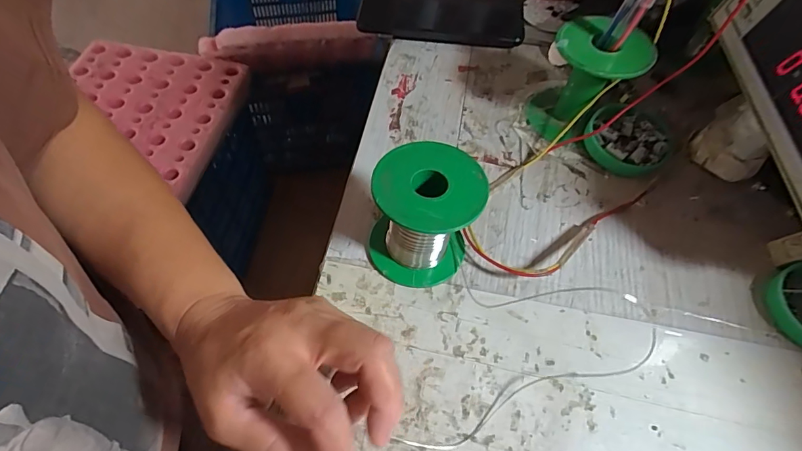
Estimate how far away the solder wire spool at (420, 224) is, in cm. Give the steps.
Edge pixels: (428, 141), (428, 288)
Actual size: about 9.7 cm
Apparent size = 288 - 141 = 147 px
Focal length: about 430 px
Depth = focal length * actual size / apparent size = 430 * 9.7 / 147 = 28.4 cm
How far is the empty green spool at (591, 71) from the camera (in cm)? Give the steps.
Edge pixels: (526, 121), (647, 34)
Actual size: about 11.9 cm
Apparent size = sqrt((647 - 526)^2 + (121 - 34)^2) = 149 px
Depth = focal length * actual size / apparent size = 430 * 11.9 / 149 = 34.3 cm
